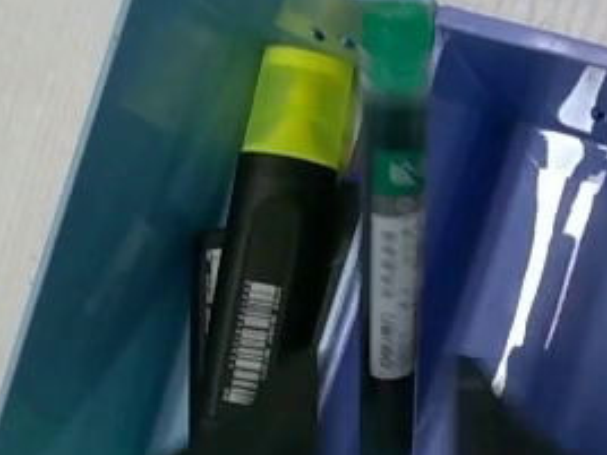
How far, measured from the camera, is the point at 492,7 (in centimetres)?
25.4

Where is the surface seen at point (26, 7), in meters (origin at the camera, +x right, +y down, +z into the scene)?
(-0.091, -0.072, 0.312)

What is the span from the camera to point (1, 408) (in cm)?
21.4

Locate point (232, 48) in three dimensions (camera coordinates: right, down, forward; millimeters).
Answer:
(-19, -49, 253)

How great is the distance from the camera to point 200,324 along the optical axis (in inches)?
10.15

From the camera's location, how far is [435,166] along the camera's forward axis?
209mm

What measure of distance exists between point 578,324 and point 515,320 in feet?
0.057

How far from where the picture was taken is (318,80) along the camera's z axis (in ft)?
0.825

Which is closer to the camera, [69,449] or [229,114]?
[69,449]

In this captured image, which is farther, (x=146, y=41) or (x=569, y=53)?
(x=146, y=41)

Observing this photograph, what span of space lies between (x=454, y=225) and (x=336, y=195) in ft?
0.111

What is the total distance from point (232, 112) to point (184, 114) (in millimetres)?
21

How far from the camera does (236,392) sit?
0.782 ft

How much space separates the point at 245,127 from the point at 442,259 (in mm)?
73

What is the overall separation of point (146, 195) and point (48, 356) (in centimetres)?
4.8

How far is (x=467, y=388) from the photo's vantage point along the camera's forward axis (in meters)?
0.123

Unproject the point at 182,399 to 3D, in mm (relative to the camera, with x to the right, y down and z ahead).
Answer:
(-36, 52, 271)

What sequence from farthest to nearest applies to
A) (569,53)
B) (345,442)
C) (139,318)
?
1. (139,318)
2. (345,442)
3. (569,53)

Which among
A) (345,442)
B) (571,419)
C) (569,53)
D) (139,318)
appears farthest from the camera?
(139,318)

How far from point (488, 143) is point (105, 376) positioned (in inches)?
4.78

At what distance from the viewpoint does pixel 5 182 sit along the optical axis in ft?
1.011

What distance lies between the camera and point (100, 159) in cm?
22.1
